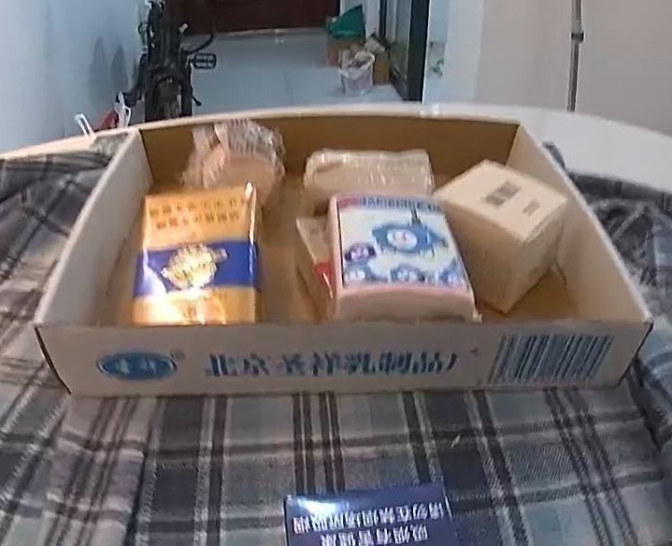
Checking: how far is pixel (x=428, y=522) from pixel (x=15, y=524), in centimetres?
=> 14.5
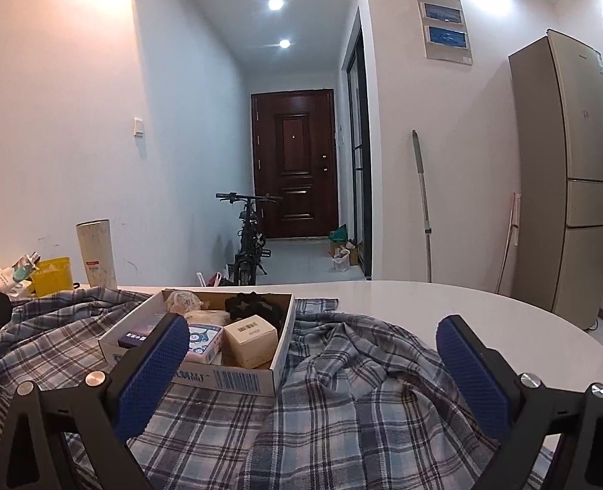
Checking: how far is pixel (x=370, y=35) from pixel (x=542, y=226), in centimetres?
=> 150.7
